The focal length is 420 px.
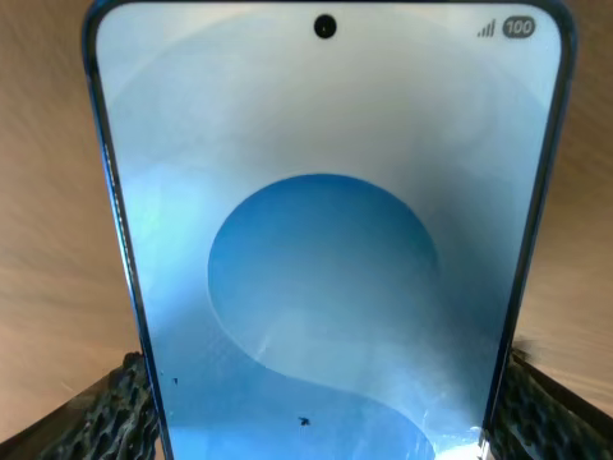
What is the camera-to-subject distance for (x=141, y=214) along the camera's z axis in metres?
0.07

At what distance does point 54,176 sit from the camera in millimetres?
197

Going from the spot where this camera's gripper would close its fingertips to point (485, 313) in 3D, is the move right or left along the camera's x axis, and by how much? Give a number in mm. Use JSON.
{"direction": "right", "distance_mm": 31}

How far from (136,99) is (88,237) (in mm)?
166

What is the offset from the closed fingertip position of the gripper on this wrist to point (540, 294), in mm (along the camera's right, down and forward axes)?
(152, 9, 171)

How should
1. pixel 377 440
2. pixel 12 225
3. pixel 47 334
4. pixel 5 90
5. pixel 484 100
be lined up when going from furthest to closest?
1. pixel 47 334
2. pixel 12 225
3. pixel 5 90
4. pixel 377 440
5. pixel 484 100

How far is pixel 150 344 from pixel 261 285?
0.03 metres

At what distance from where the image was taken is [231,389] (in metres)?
0.09

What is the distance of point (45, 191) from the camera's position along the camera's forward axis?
0.20 metres

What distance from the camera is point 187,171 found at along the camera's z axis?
0.07 m

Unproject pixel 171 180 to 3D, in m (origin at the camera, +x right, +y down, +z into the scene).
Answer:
(-0.023, -0.008, 0.073)

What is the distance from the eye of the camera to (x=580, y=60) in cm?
20.5

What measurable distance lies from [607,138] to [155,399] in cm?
26.0

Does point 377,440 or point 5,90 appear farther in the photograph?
point 5,90

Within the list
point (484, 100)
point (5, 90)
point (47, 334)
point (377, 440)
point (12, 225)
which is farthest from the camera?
point (47, 334)

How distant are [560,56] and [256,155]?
0.05 m

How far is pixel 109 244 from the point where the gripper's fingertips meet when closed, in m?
0.16

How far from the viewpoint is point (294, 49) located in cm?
6.1

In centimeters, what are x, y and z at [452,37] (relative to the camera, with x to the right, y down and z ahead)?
(2.1, -2.8, 5.9)

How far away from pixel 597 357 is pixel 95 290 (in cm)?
34.6

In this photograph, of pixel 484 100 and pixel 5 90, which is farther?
pixel 5 90

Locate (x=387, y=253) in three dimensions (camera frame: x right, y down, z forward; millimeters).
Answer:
(15, 4, 75)

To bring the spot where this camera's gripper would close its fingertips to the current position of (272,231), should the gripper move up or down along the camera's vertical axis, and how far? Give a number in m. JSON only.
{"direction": "up", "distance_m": 0.034}

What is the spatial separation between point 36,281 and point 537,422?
9.09 inches

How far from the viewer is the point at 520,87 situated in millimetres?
61

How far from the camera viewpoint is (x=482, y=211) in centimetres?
6.9
